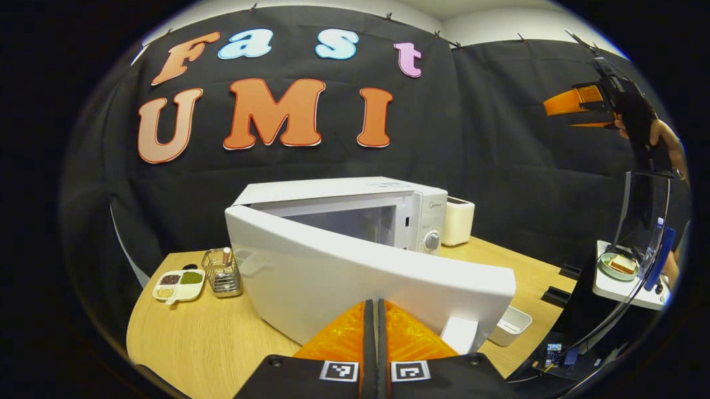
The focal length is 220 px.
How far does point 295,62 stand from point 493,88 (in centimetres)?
105.2

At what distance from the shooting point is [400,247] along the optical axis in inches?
17.26

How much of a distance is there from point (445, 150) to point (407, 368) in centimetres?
115.9

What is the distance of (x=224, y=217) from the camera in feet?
2.282

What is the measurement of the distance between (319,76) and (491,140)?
37.08 inches

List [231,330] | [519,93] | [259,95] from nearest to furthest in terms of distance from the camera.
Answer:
1. [231,330]
2. [259,95]
3. [519,93]

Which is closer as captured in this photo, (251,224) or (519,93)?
(251,224)

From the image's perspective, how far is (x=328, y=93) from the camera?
2.429 feet

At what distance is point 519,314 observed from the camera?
0.242 m

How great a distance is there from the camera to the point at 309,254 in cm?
16.8

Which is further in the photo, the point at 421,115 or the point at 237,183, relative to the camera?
the point at 421,115

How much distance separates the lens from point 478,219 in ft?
3.455

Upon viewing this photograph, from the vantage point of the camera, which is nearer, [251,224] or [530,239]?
[251,224]

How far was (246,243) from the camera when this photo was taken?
0.784 feet

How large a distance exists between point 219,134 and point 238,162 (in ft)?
0.481

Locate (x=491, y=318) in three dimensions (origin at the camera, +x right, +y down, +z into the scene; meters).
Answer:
(0.086, 0.086, 0.093)

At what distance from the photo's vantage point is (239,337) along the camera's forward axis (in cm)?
27.5

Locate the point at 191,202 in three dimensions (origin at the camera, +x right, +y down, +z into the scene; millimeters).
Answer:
(-631, -2, 633)

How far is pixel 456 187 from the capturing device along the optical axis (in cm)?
109.9

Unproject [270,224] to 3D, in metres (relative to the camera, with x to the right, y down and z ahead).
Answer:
(-0.088, 0.028, 0.207)

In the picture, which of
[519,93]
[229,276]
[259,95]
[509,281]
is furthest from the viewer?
[519,93]

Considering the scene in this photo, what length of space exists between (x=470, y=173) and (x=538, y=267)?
75.8 cm

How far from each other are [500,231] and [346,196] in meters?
1.014
